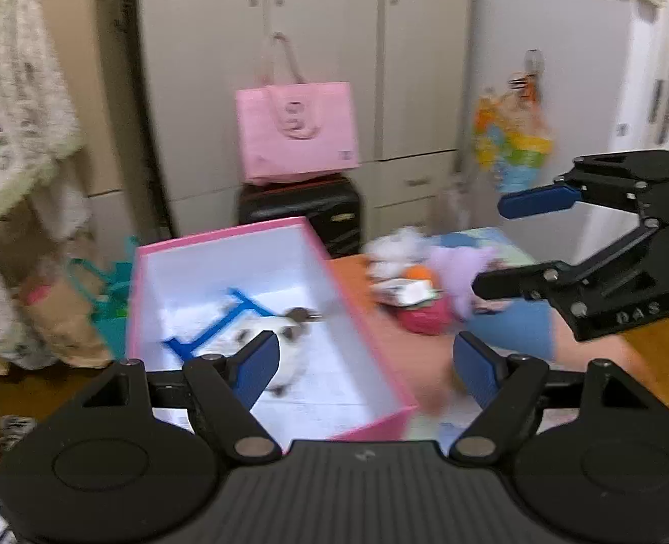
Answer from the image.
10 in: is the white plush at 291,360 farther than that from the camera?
yes

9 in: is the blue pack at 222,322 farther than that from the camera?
yes

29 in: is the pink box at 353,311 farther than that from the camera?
no

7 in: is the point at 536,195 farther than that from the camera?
yes

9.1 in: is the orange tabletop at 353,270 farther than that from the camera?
yes

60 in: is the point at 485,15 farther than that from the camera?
no

